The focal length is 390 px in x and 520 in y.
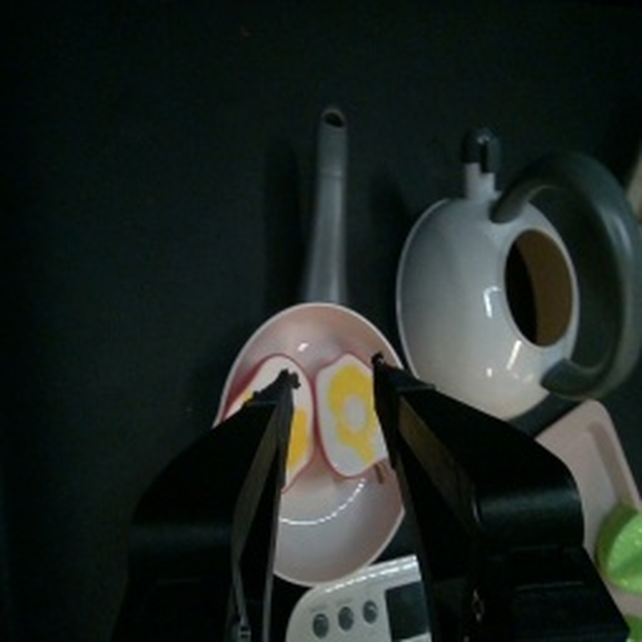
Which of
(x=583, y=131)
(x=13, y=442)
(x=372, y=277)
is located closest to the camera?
(x=13, y=442)

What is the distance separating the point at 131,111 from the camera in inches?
12.04

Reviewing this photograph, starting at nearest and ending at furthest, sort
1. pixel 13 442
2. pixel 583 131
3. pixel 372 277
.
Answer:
pixel 13 442 < pixel 372 277 < pixel 583 131

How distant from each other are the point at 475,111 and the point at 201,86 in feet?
0.877

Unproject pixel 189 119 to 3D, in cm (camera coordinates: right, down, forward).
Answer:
(-10.8, -12.5, 31.7)

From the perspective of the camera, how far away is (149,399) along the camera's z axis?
290 mm

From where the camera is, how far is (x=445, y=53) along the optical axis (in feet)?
1.297

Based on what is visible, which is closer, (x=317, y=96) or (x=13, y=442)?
(x=13, y=442)

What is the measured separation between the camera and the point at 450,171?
381 millimetres

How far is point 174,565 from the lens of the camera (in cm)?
6.9

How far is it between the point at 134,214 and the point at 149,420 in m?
0.118

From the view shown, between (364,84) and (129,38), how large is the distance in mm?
201

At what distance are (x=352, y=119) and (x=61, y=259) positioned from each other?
0.828 feet

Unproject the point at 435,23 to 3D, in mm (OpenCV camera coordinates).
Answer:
(114, -229, 396)

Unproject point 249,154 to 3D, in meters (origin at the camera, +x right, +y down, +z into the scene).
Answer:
(-0.061, -0.107, 0.328)

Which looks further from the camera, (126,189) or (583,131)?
(583,131)

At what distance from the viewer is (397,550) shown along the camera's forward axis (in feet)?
1.053

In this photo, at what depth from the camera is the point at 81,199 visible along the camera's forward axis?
0.953ft

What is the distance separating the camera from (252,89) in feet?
1.097

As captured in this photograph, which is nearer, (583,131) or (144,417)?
(144,417)

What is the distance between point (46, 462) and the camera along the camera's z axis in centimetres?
27.0

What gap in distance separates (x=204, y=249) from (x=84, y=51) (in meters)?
0.145

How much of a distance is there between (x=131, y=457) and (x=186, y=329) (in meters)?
0.080
